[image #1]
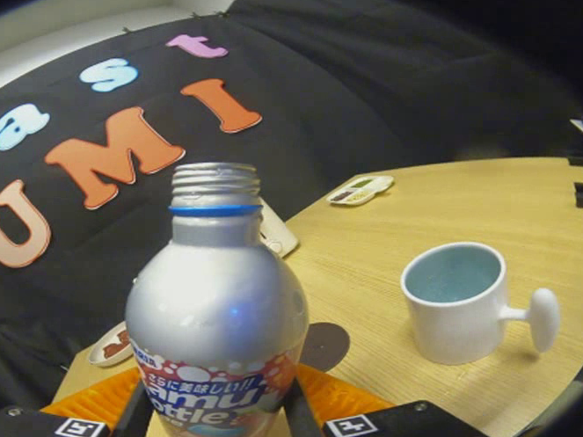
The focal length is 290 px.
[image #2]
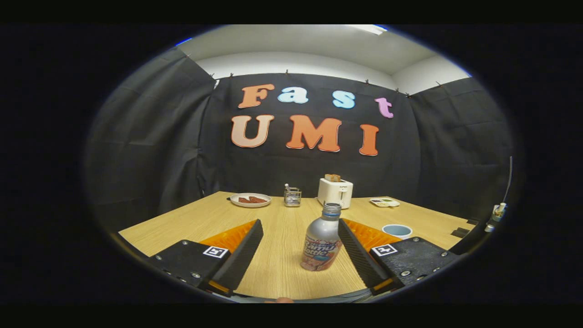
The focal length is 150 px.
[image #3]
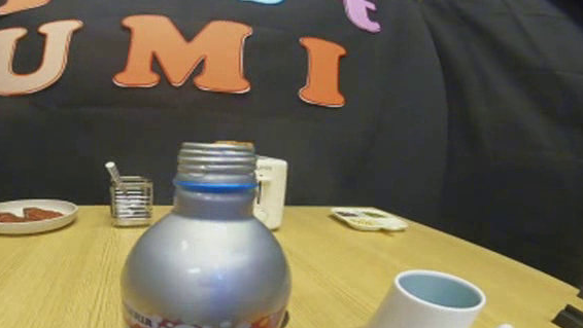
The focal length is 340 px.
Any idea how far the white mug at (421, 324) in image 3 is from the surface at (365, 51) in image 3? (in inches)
About 32.6in.
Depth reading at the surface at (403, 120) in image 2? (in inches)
About 32.4in.
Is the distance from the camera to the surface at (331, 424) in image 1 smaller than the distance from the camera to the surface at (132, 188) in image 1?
Yes.
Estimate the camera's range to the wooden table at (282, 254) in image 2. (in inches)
About 10.7in.
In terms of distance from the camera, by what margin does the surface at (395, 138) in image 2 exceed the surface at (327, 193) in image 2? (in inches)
About 8.0in.
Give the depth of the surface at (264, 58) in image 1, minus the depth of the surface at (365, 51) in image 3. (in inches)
-6.1in.
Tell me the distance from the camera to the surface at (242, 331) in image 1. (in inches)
About 2.9in.
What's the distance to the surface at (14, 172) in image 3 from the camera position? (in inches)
About 22.7in.
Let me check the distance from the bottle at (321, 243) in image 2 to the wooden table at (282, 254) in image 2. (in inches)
About 5.2in.
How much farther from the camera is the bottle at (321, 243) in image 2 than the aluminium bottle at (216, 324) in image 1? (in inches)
4.8in.
